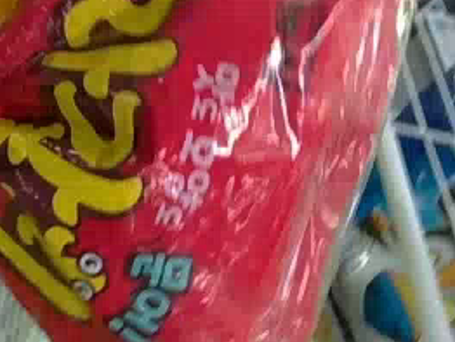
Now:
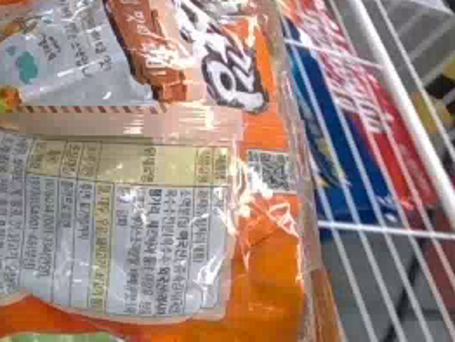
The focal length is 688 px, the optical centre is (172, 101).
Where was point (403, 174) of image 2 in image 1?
out of view
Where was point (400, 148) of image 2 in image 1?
out of view
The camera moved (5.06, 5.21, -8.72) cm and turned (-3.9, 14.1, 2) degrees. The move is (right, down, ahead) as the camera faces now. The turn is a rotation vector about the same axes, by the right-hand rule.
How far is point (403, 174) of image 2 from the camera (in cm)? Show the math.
Same point in image 1: out of view, so can't triangulate
Estimated depth ~ 52.9 cm
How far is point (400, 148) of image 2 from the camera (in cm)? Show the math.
Same point in image 1: out of view, so can't triangulate
Estimated depth ~ 54.0 cm
